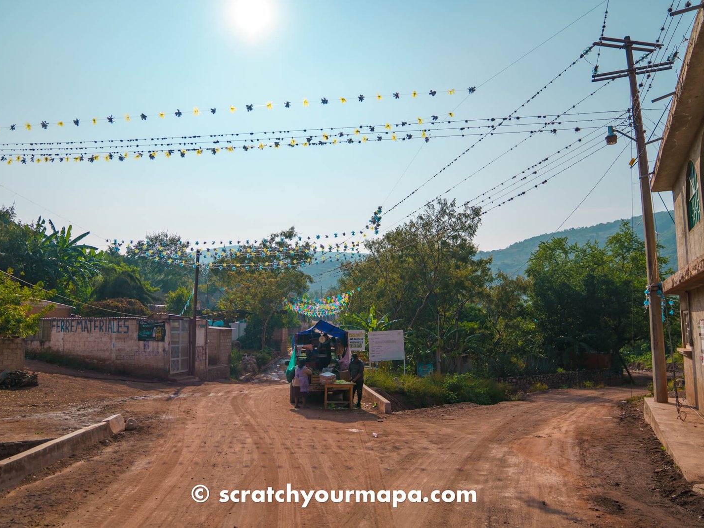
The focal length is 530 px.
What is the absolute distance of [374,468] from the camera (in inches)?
330

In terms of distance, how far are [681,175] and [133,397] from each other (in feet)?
56.6

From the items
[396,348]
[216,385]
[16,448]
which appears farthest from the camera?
[216,385]

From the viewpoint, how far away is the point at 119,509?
6.31 meters

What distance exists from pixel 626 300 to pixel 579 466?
26.3 meters

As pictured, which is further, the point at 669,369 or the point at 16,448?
the point at 669,369

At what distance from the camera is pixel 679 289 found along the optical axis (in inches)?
524

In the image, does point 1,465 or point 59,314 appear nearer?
point 1,465

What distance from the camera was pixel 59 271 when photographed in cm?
4086

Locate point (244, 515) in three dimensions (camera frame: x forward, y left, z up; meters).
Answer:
(6.22, 1.26, -2.95)

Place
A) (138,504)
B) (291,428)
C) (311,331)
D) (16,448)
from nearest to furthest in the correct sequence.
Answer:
(138,504), (16,448), (291,428), (311,331)

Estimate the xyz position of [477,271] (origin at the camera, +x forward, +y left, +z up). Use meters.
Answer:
(31.18, -7.28, -0.43)

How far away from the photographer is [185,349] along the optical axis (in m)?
27.7

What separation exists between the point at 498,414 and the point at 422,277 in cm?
1620

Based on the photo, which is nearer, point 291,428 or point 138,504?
point 138,504

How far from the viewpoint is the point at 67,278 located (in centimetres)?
4073

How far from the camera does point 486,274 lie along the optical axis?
31.0 m

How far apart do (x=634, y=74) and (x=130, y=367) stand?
23329 mm

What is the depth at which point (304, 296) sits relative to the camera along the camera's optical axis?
44860 mm

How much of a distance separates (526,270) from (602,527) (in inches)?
1259

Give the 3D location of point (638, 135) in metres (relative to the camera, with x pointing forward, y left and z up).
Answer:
(14.60, -7.69, 3.46)

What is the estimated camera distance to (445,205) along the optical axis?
3003cm

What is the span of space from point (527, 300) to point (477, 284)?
5852mm
